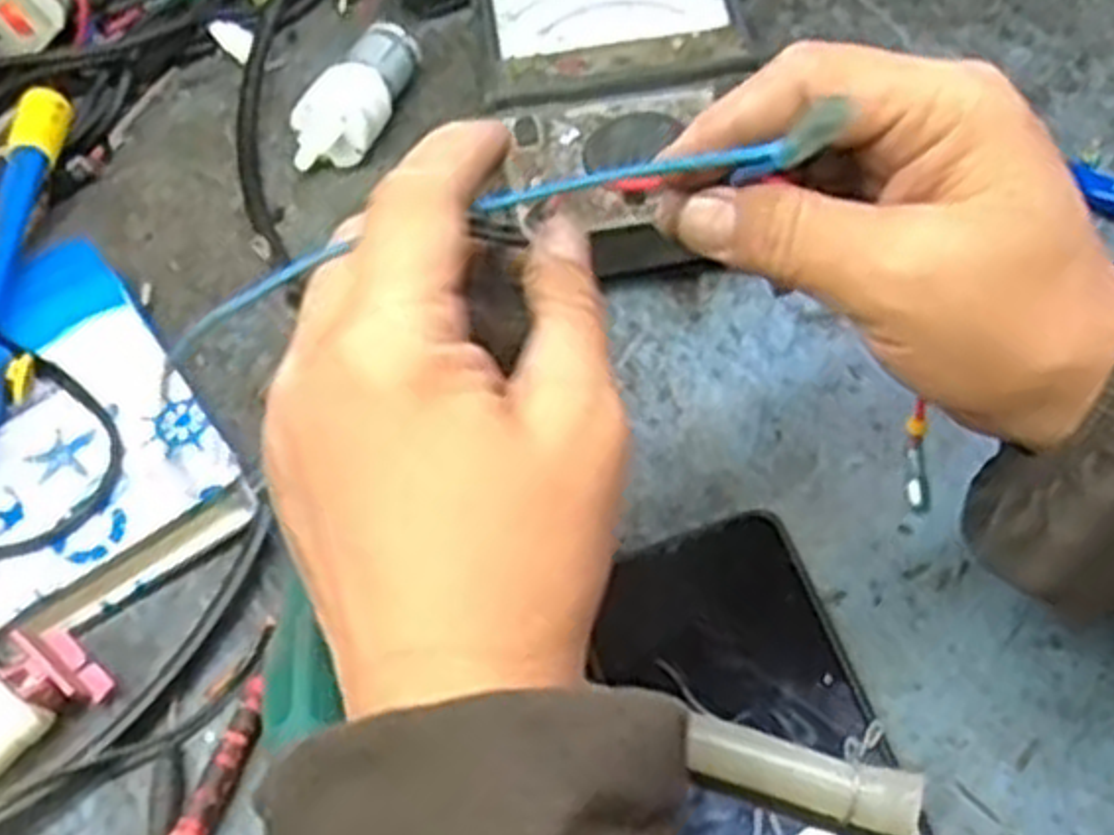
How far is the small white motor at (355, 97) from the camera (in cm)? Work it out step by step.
Edge pixels: (400, 26), (303, 173)
Real size ≈ 7.8 cm
Size in the image = √((400 − 303)² + (173 − 26)²) = 176 px
Focal length ≈ 1340 px
Depth = focal length × real size ÷ size in the image = 1340 × 7.8 ÷ 176 = 59.4 cm
